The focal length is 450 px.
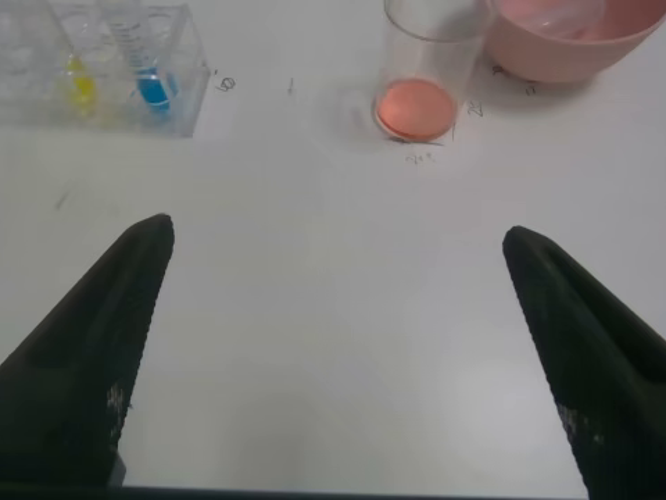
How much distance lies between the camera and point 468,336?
324mm

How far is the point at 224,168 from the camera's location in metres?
0.386

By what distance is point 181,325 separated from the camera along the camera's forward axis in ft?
1.067

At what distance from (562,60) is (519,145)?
0.070 metres

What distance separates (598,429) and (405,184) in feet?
1.016

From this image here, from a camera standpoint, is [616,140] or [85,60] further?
[616,140]

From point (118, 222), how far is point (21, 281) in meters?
0.087

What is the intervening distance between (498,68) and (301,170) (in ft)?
0.706

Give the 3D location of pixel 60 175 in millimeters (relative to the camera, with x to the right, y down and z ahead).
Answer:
(-242, -66, 382)

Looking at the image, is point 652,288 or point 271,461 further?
point 652,288

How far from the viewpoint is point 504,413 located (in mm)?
302

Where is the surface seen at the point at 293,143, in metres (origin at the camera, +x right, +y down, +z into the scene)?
(-0.035, -0.093, 0.397)

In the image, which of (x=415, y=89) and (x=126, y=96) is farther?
(x=126, y=96)

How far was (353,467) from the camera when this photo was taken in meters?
0.286

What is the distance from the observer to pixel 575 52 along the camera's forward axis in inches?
13.86

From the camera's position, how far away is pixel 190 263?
347 mm

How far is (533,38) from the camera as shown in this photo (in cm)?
35.5
